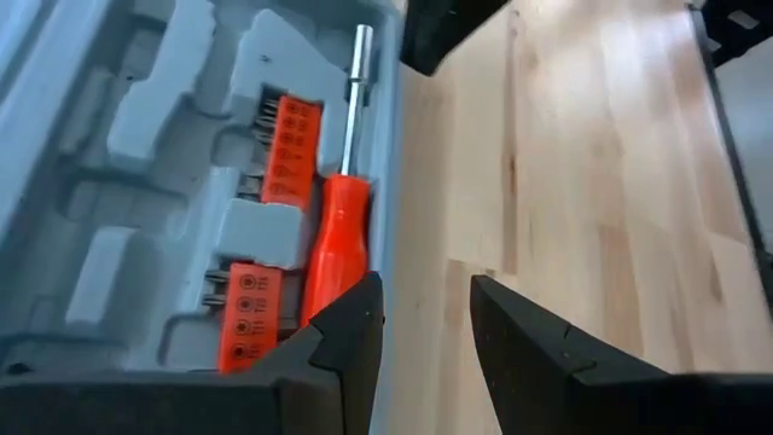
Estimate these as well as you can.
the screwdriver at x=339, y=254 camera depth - 14.4cm
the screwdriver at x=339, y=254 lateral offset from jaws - 2.9cm to the left
